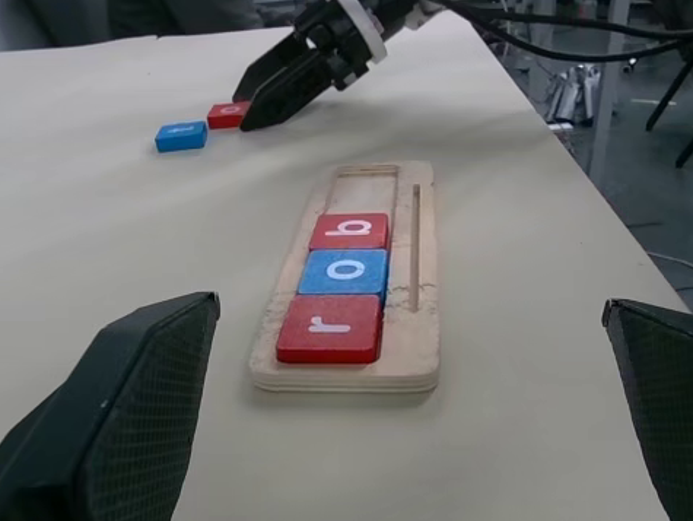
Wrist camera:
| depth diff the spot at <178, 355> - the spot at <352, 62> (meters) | -0.29 |
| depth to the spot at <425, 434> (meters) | 0.16 |
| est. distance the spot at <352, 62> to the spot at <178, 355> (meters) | 0.32 |
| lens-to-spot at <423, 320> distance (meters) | 0.19 |
